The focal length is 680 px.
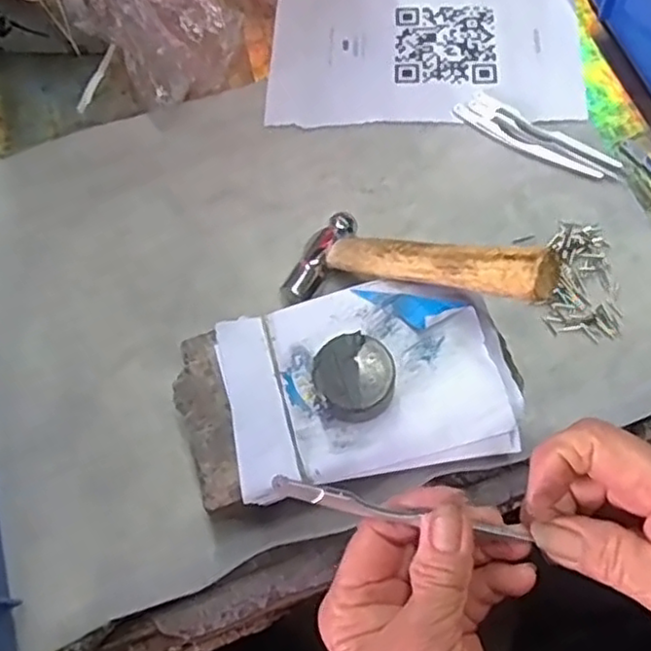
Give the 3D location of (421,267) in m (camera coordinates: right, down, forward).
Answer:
(0.047, -0.029, 0.331)

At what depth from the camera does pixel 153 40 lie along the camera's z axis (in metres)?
0.434

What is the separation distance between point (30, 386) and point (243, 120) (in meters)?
0.212

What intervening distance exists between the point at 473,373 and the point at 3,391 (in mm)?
256

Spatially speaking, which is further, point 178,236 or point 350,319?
point 178,236

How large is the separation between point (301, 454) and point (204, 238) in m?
0.163

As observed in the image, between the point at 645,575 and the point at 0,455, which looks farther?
the point at 0,455

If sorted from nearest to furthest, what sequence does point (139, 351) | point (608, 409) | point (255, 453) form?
point (255, 453)
point (608, 409)
point (139, 351)

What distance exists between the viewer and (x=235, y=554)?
0.335m

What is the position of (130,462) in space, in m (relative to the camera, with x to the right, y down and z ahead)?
(-0.104, 0.073, 0.364)

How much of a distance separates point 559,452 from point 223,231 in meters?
0.249

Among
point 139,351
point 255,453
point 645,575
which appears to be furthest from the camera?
point 139,351

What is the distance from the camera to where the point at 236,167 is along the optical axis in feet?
1.428

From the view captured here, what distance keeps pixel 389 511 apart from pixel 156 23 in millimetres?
339

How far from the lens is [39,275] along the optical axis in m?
0.407

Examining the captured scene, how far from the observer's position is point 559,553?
0.264m

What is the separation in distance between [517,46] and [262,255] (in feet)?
0.744

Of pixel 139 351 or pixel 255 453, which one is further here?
pixel 139 351

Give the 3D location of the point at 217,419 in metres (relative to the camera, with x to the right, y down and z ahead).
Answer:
(-0.052, 0.046, 0.331)

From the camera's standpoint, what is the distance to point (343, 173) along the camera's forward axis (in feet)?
1.395

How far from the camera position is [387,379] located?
31.6 centimetres

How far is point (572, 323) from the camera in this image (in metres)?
0.381

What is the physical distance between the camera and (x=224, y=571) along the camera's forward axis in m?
0.329
